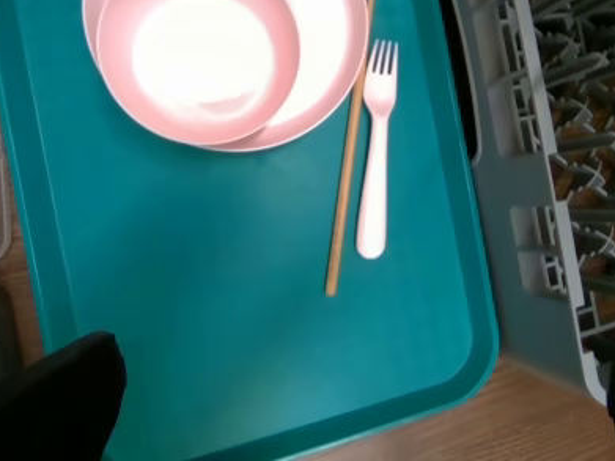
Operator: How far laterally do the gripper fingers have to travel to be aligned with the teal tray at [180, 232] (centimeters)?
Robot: 13 cm left
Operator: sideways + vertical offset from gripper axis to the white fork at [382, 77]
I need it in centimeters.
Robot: 1 cm right, 3 cm down
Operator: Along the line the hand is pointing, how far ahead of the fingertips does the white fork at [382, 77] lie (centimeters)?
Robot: approx. 30 cm
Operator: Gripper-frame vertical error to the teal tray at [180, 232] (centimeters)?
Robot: 11 cm down
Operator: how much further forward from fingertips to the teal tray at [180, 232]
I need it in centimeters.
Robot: approx. 22 cm
